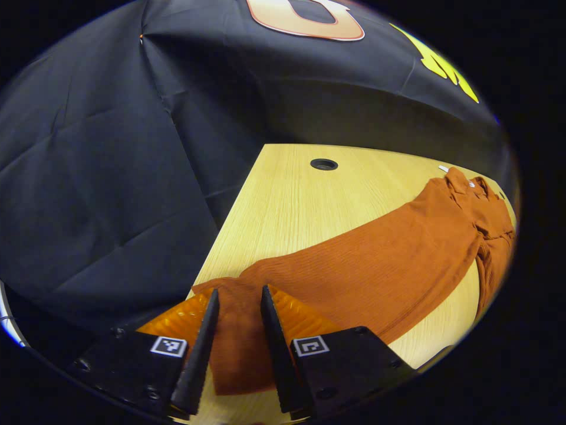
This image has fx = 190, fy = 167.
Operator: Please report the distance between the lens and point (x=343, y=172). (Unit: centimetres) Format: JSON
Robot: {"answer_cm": 33.5}
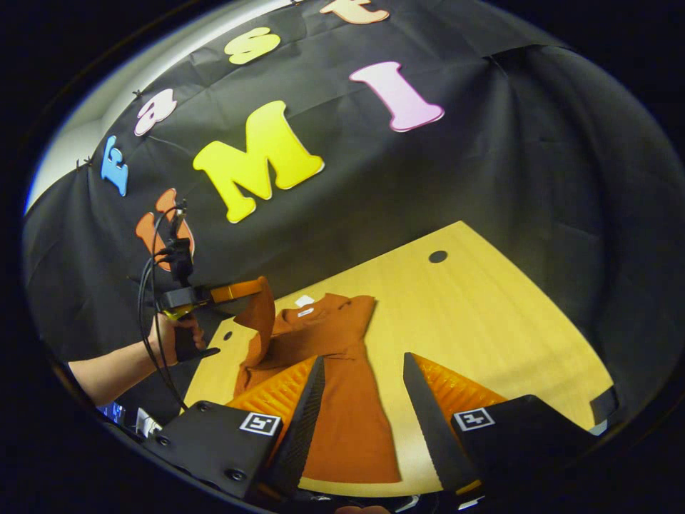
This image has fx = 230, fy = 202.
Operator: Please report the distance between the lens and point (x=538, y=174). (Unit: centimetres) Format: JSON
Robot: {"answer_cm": 57.6}
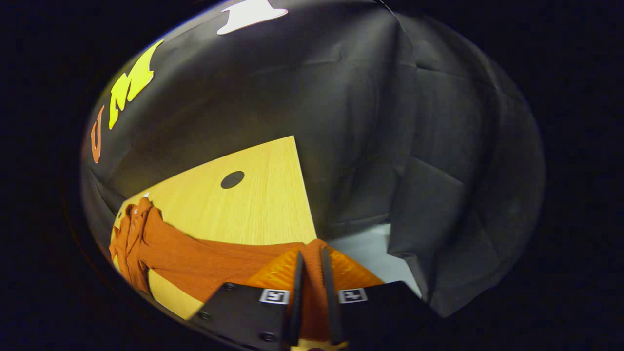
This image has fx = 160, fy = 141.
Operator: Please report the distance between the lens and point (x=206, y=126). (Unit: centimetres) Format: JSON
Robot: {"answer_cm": 34.4}
